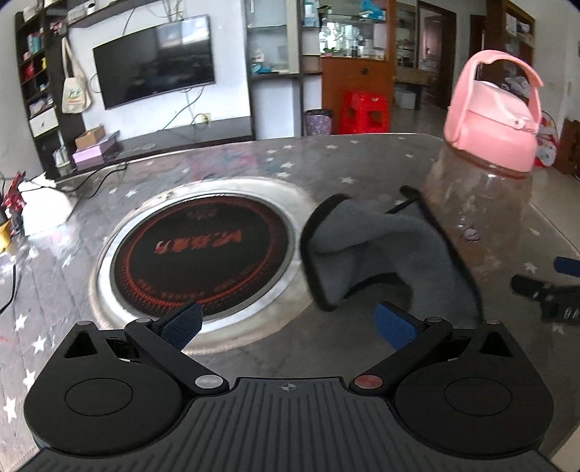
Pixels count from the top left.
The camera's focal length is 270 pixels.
camera-to-round black induction hob @ (203, 251) distance: 31.4 centimeters.
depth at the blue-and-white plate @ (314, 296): Not found.
crumpled grey cloth pixel: (377, 251)
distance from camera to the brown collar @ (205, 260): No brown collar in view.
